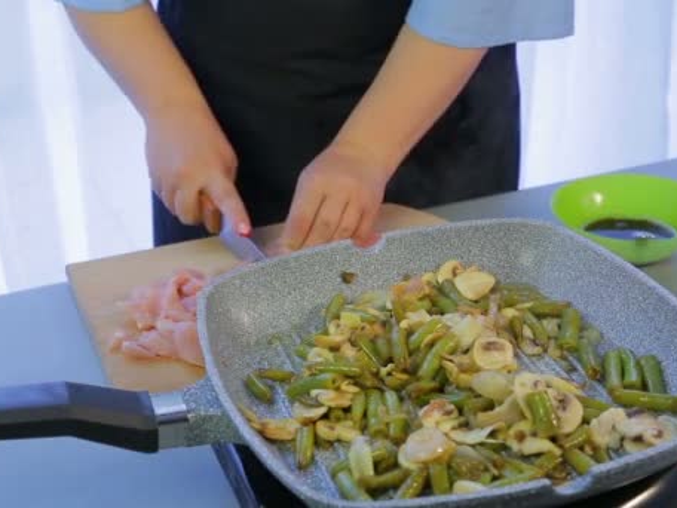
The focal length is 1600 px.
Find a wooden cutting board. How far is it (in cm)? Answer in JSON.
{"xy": [158, 266], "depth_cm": 119.6}
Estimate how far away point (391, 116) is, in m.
1.169
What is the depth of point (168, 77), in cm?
123.9
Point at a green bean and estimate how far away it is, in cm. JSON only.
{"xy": [649, 400], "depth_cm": 96.2}
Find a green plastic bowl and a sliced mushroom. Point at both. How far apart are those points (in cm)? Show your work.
Green plastic bowl: at (636, 207), depth ≈ 122.7 cm
Sliced mushroom: at (425, 447), depth ≈ 91.4 cm
Offset in the image plane ≈ 23.8 cm
Depth offset = 122.7 - 91.4 = 31.3 cm
Straight-line distance = √(offset in the image plane² + depth offset²) = √(23.8² + 31.3²) = 39.3 cm
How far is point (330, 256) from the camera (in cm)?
109.7
